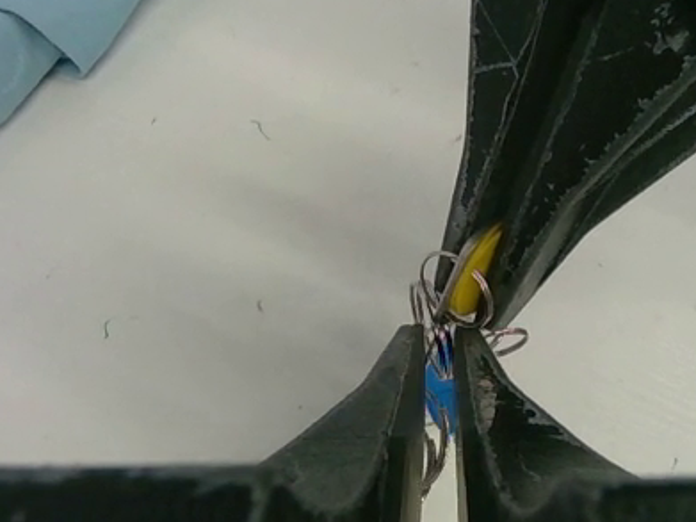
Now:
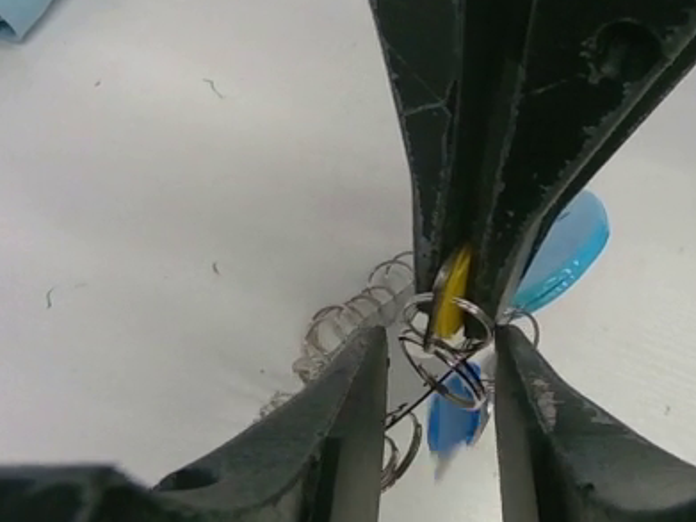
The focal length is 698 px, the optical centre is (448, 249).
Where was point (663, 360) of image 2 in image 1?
[673, 414]
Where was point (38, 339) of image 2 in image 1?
[96, 367]
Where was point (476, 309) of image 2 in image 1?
moved
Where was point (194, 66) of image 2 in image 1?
[243, 107]
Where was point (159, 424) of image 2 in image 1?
[204, 454]
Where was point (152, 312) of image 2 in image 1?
[200, 346]
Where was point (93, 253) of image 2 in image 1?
[147, 287]
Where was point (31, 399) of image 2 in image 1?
[89, 425]
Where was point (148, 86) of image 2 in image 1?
[200, 125]
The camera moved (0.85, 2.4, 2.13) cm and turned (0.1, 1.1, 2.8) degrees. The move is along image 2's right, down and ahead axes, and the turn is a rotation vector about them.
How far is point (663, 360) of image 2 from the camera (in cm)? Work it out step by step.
Same point in image 1: (673, 414)
Lens distortion: small
With the camera's turn undone = (673, 414) rotated by (-0.1, -1.1, -2.8) degrees = (666, 403)
Shift in y = 403 − 360 = 43 px
Pixels from centre = 403 − 249 = 154 px
Depth = (focal length × move down − pixels from centre × move ahead) ÷ shift = (698 × 2.4 − 154 × 2.13) ÷ 43 = (1675.2 − 328.02) ÷ 43 = 1347.18 ÷ 43 = 31.3 cm
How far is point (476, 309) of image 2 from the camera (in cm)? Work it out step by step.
Same point in image 1: it moved, so can't triangulate
Estimated depth ≈ 12.7 cm
